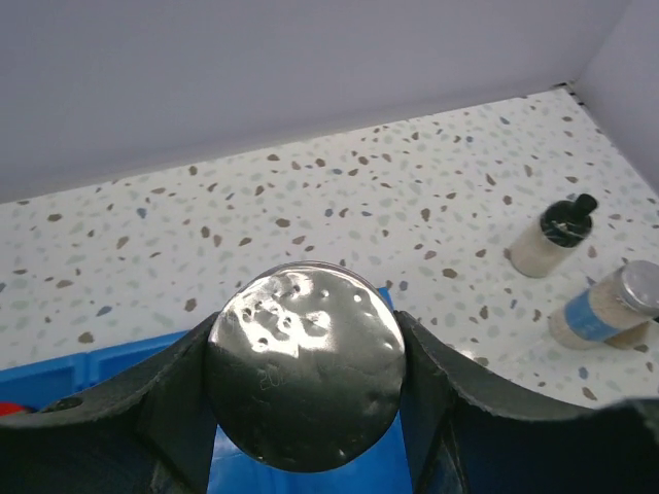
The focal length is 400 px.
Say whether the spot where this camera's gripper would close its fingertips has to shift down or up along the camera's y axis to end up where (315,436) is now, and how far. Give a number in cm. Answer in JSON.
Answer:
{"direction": "down", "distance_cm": 2.7}

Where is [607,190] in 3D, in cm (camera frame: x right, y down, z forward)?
(45.2, -9.9, 66.2)

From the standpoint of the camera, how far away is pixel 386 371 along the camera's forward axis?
0.367 ft

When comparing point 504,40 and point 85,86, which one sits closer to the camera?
point 85,86

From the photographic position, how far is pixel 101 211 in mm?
591

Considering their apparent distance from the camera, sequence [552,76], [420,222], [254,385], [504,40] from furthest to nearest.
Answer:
[552,76] > [504,40] > [420,222] > [254,385]

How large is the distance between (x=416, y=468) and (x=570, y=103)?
857mm

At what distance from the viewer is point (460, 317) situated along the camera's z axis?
1.772 feet

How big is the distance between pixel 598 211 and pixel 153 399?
732mm

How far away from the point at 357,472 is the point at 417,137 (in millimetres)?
525

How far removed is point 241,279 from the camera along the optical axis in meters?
0.551

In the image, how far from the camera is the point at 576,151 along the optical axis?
70.2 cm

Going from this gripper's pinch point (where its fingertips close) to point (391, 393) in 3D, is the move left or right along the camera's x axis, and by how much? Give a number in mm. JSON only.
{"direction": "right", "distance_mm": 24}

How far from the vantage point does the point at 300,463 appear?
11.0 centimetres

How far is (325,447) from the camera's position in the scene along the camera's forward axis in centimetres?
11.0

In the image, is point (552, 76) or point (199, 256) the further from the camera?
point (552, 76)

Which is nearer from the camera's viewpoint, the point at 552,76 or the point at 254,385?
the point at 254,385

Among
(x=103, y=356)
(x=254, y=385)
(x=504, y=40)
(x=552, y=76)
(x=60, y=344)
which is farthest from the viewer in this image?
(x=552, y=76)

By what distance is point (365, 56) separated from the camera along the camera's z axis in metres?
0.601

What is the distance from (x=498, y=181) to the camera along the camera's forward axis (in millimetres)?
658

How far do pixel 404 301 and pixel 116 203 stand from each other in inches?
17.64

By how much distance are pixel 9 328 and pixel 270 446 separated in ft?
1.822

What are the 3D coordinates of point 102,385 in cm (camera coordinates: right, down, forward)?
(-5.0, 2.9, 8.4)

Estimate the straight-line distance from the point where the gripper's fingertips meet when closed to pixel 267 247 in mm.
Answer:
439

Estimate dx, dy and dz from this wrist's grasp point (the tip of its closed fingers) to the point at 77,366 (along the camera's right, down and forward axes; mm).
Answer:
(-236, 86, 227)

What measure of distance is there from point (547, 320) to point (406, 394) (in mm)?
509

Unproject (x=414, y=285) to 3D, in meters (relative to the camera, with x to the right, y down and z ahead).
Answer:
(0.109, 0.049, 0.560)
